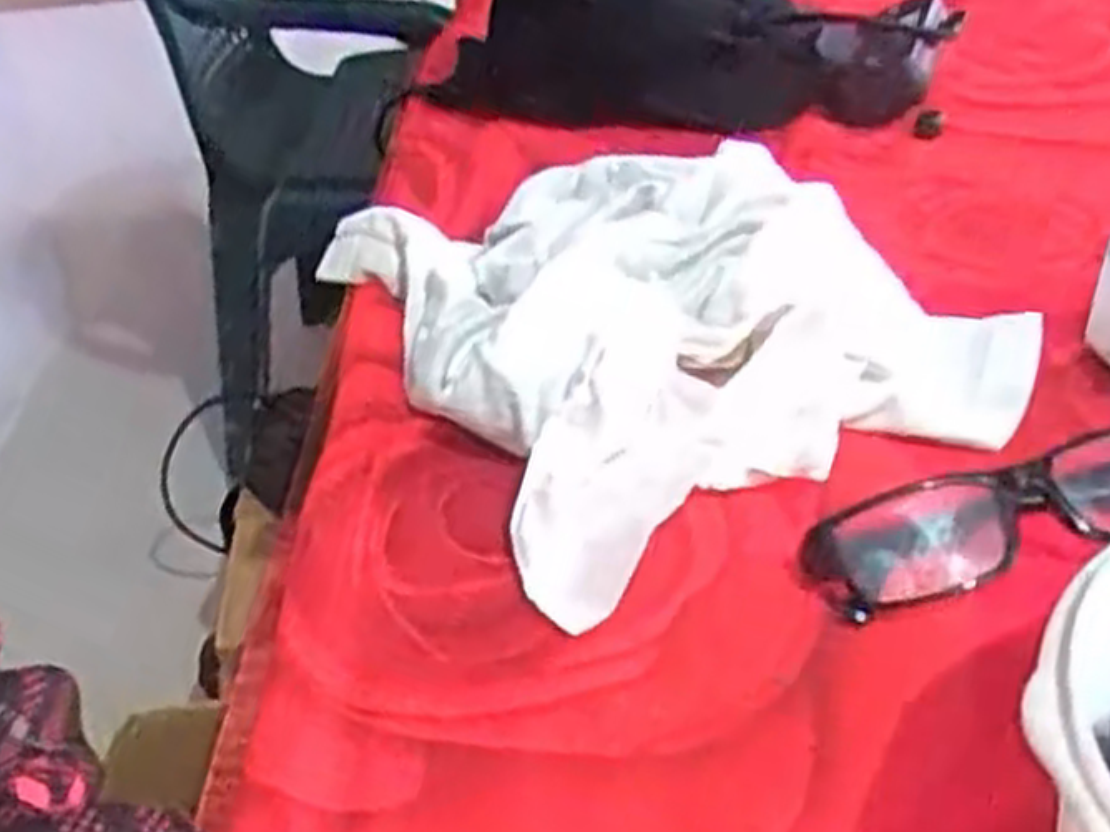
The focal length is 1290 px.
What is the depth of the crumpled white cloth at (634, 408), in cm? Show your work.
Endpoints: (510, 550), (1040, 312)
True size ~ 23.2 cm
Size in the image = sqrt((1040 - 510)**2 + (550 - 312)**2) = 581 px
Distance = focal length * true size / size in the image = 1290 * 23.2 / 581 = 51.5 cm
